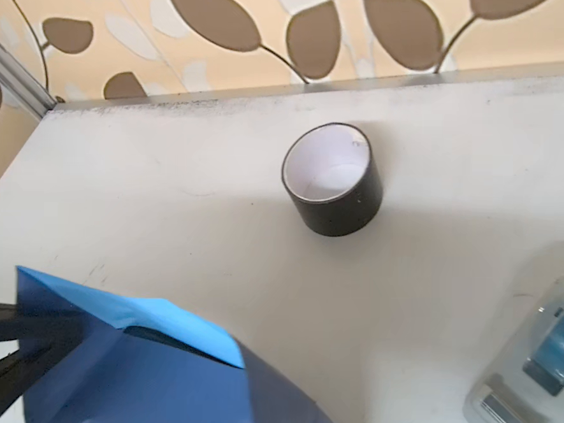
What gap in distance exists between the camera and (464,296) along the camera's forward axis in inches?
12.36

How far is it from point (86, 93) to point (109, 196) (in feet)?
0.90

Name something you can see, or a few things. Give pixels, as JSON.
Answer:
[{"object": "tape roll", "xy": [332, 181]}]

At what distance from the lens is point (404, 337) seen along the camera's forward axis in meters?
0.31

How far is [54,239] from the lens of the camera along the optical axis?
1.809 ft

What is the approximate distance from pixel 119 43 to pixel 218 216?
12.52 inches

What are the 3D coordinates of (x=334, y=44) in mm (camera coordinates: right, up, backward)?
(62, 178, -502)

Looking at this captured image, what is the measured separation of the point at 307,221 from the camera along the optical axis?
389 mm

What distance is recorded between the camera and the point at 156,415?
0.662 feet

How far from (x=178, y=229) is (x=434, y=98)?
0.30 meters

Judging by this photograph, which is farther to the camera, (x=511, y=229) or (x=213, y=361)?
(x=511, y=229)

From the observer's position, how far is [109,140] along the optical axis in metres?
0.63

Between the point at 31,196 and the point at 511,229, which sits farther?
the point at 31,196

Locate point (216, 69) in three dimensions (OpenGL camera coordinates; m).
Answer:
(-0.085, 0.178, -0.597)

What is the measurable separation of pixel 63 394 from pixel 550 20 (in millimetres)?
478

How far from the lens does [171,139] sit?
1.885 ft

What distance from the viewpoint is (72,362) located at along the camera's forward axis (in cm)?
23.1

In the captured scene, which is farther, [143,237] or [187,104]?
[187,104]
